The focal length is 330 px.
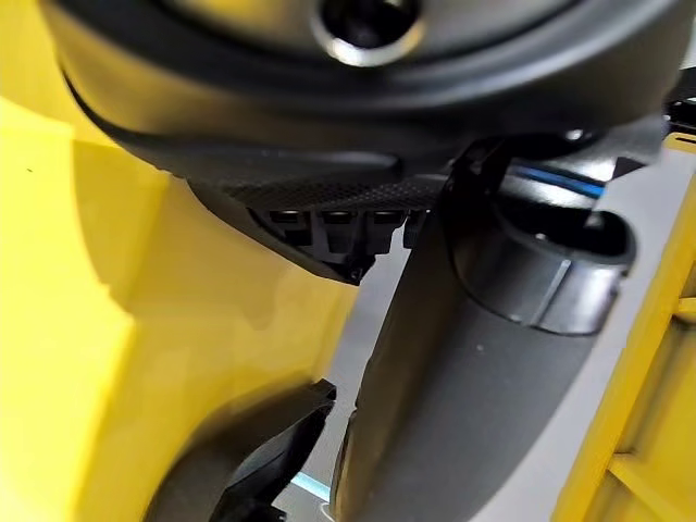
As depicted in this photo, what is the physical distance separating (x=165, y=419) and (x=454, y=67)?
0.570 ft

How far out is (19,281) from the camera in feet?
0.356

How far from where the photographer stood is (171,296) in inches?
4.79

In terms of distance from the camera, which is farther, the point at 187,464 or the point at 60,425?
the point at 187,464

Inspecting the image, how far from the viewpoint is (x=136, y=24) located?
39mm

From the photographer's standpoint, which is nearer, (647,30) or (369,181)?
(647,30)

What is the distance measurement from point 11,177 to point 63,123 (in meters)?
0.028

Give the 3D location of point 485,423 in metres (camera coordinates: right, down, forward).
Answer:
(0.023, 0.028, 0.062)

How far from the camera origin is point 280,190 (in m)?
0.070

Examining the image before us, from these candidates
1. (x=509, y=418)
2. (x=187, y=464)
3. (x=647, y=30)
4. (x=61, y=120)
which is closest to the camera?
(x=647, y=30)

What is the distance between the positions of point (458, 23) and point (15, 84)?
129 mm

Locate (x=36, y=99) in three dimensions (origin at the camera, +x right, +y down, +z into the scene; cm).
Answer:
(-9.6, -5.1, 9.4)

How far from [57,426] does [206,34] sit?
0.497ft

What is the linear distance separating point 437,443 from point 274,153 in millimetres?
62

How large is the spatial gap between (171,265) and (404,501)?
0.340 feet

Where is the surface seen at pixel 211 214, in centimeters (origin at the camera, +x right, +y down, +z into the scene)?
(-5.9, -2.3, 12.6)

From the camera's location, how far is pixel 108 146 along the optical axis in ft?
0.315

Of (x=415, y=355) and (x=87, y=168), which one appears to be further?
(x=87, y=168)

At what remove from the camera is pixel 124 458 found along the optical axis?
0.442 ft

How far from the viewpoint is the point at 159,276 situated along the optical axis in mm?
114

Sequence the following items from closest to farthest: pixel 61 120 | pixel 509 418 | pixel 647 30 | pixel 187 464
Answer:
pixel 647 30 < pixel 509 418 < pixel 61 120 < pixel 187 464

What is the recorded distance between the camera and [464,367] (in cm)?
5.7

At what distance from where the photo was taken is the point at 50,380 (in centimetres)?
11.5
